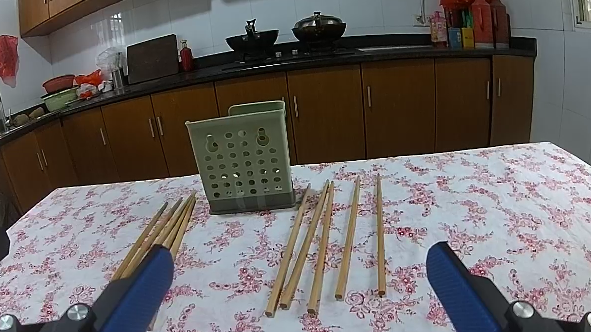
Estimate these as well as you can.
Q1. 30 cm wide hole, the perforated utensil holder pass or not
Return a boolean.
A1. True

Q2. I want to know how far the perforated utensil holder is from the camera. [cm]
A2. 40.0 cm

